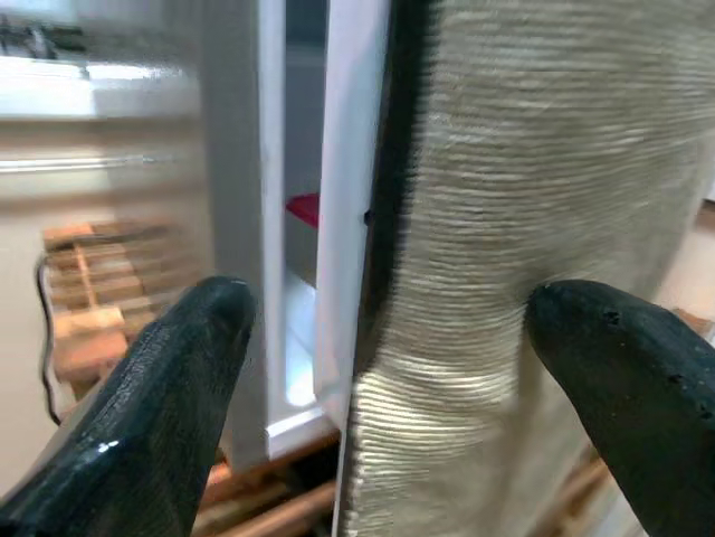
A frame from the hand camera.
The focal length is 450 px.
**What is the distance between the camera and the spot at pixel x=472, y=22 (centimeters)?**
6.8cm

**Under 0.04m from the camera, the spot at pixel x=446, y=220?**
no

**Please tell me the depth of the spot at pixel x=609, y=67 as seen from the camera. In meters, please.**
0.076m

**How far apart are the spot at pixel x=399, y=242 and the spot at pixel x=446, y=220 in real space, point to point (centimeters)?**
1.0cm

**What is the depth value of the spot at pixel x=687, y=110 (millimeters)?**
90mm

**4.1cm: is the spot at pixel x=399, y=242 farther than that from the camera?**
yes

